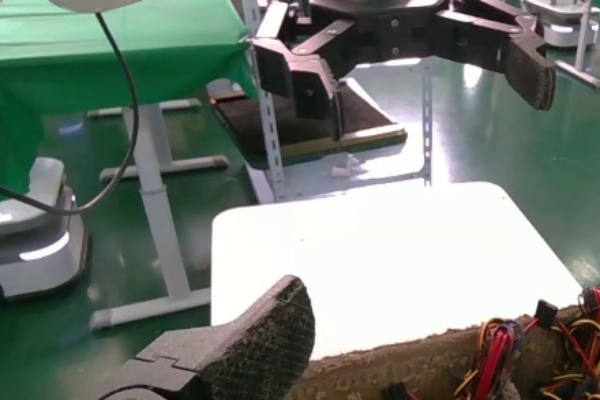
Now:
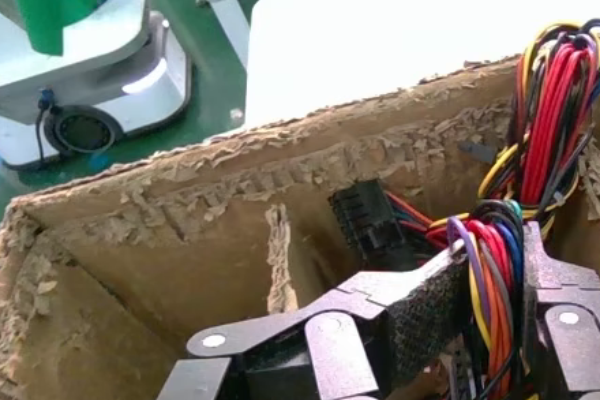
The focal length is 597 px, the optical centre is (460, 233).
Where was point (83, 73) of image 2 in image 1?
out of view
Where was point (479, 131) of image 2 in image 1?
[452, 362]
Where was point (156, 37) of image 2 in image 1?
[64, 211]
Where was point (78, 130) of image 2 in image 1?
out of view
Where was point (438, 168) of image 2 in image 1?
[431, 378]
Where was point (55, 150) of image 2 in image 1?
out of view
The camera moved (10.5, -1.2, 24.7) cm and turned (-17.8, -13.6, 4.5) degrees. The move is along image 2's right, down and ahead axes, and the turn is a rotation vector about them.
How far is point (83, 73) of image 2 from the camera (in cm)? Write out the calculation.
Same point in image 1: out of view, so can't triangulate
Depth ≈ 172.0 cm
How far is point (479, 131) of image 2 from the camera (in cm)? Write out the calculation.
Same point in image 1: (452, 362)
Lens distortion: small
With the camera's turn undone = (452, 362) rotated by (17.8, 13.6, -4.5) degrees = (599, 169)
Disparity in x = 599 − 479 = 120 px
Pixels from centre = 599 − 460 = 139 px
Depth = (focal length × move right − pixels from centre × move ahead) ÷ disparity = (597 × 10.5 − 139 × 24.7) ÷ 120 = (6268.5 − 3433.3) ÷ 120 = 2835.2 ÷ 120 = 23.6 cm
